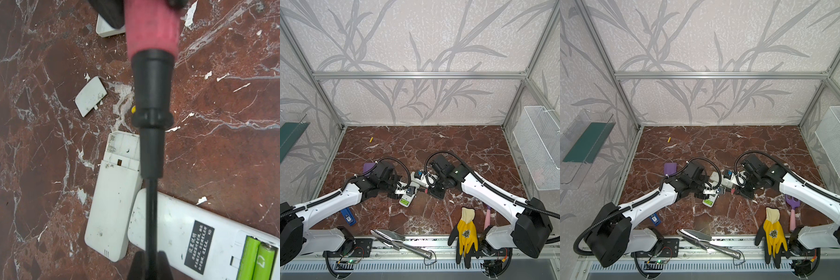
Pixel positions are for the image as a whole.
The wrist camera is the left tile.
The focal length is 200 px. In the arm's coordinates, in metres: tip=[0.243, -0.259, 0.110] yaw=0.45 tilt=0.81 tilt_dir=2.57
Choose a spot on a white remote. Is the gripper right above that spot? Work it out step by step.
White remote: at (176, 225)
Spot straight below the gripper: (199, 233)
Gap right in the image ≈ -0.021 m
Gap up in the image ≈ 0.005 m
Image right, in the arm's axes = (cos(yaw), sin(yaw)) = (cos(0.45), sin(0.45)) = (0.900, 0.435)
Image up, in the arm's axes = (-sin(yaw), cos(yaw)) = (-0.435, 0.900)
Move = gap right × image right + gap up × image up = -0.021 × (0.900, 0.435) + 0.005 × (-0.435, 0.900) = (-0.021, -0.005) m
Target = tip + move = (0.243, -0.259) + (-0.021, -0.005) = (0.222, -0.264) m
Distance to move = √((-0.021)² + (-0.005)²) = 0.022 m
Lined up (within 0.02 m)? 0.022 ≥ 0.02, so no
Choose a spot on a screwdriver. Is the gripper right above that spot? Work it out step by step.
Screwdriver: at (153, 77)
Spot straight below the gripper: (199, 233)
Gap right in the image ≈ 0.021 m (measured parallel to the ground, though from here the point appears left of the landing spot)
Gap up in the image ≈ 0.068 m
Image right, in the arm's axes = (cos(yaw), sin(yaw)) = (cos(0.45), sin(0.45)) = (0.900, 0.435)
Image up, in the arm's axes = (-sin(yaw), cos(yaw)) = (-0.435, 0.900)
Move = gap right × image right + gap up × image up = 0.021 × (0.900, 0.435) + 0.068 × (-0.435, 0.900) = (-0.011, 0.070) m
Target = tip + move = (0.243, -0.259) + (-0.011, 0.070) = (0.232, -0.189) m
Distance to move = √((-0.011)² + 0.070²) = 0.071 m
Lined up (within 0.02 m)? 0.071 ≥ 0.02, so no
